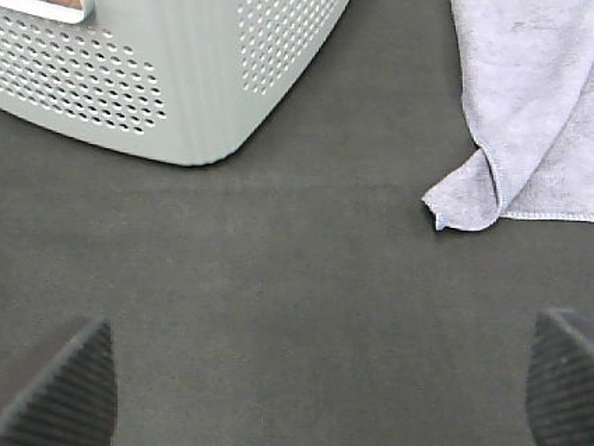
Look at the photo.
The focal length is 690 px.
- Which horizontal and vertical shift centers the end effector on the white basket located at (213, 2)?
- 5.6 centimeters to the left, 2.8 centimeters up
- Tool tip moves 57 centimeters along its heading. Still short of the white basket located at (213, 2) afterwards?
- no
